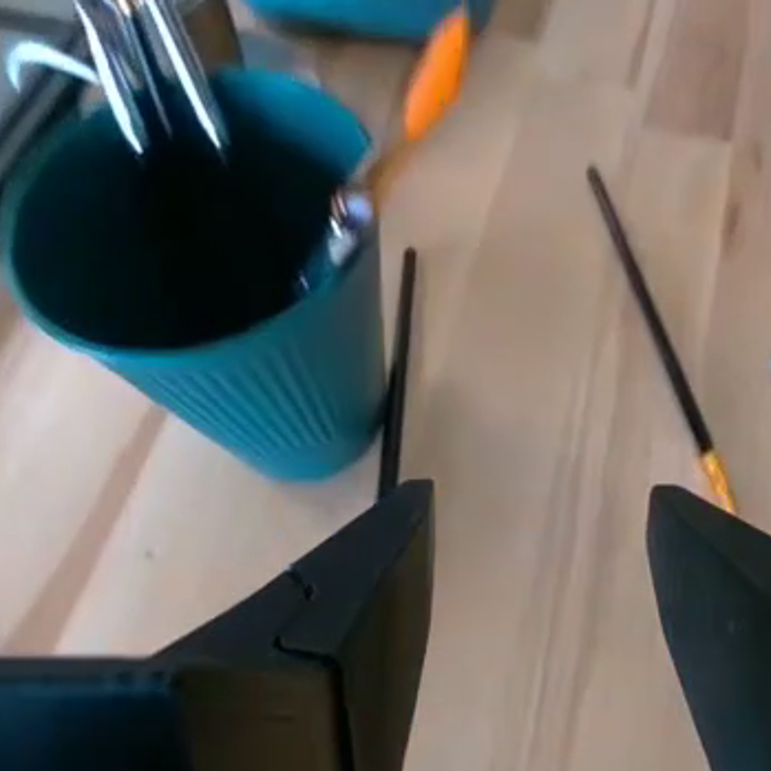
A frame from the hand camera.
Question: In the end effector's frame, what displacement reaches the dark cup @ <204, 299>?
Answer: left: 89 mm, up: 14 mm, forward: 103 mm

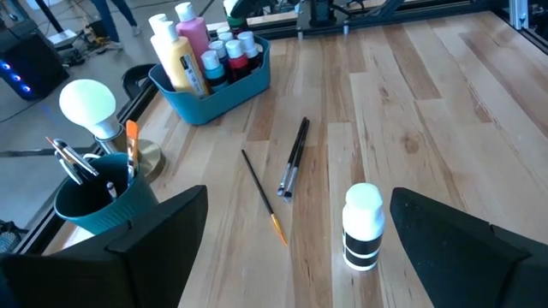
Question: In the end effector's frame, what displacement reaches the lone pot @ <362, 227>?
Answer: right: 58 mm, down: 71 mm, forward: 89 mm

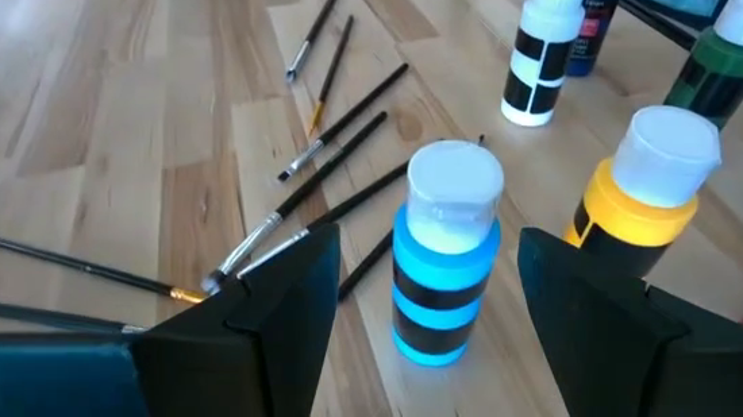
Question: In the end effector's frame, what displacement reaches the blue paint bottle @ <447, 255>?
Answer: right: 6 mm, down: 11 mm, forward: 17 mm

